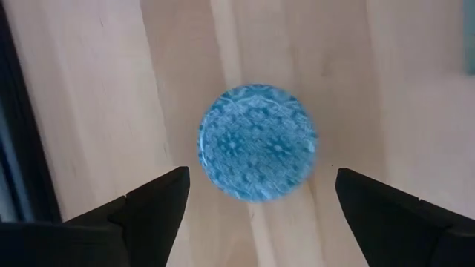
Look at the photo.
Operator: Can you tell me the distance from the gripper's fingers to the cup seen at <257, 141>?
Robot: About 2.0 cm.
